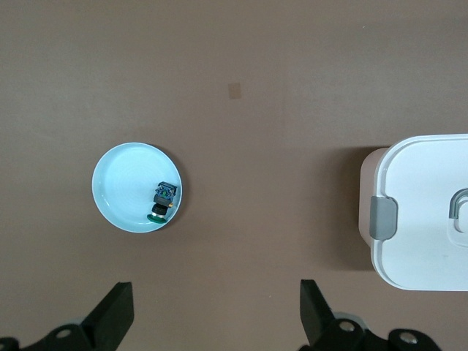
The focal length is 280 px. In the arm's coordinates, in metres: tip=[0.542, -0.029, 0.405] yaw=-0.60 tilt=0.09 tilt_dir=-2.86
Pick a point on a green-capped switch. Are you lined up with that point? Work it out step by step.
Green-capped switch: pixel (162, 204)
Going straight down, the gripper lands at: (242, 177)
Error right in the picture ≈ -0.158 m
Error up in the picture ≈ -0.047 m
Picture right, in the arm's axes = (cos(yaw), sin(yaw)) = (cos(-0.60), sin(-0.60)) = (0.825, -0.565)
Picture up, in the arm's axes = (-sin(yaw), cos(yaw)) = (0.565, 0.825)
Move = error right × picture right + error up × picture up = -0.158 × (0.825, -0.565) + (-0.047) × (0.565, 0.825) = (-0.157, 0.050) m
Target = tip + move = (0.542, -0.029) + (-0.157, 0.050) = (0.385, 0.021) m
Length of the move = √((-0.157)² + 0.050²) = 0.165 m
Lined up (within 0.02 m)? 0.165 ≥ 0.02, so no
